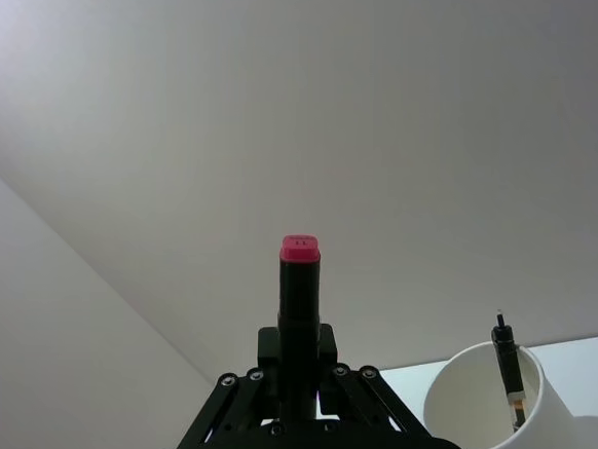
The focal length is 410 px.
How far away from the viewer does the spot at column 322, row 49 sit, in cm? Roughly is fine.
Approximately 33 centimeters
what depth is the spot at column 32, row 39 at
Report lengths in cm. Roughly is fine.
Approximately 48 centimeters
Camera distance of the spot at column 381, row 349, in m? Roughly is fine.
Approximately 0.56 meters
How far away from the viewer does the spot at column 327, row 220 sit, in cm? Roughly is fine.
Approximately 45 centimeters
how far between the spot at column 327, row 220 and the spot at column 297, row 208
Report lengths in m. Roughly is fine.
Approximately 0.04 meters
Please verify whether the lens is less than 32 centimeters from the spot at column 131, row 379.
No
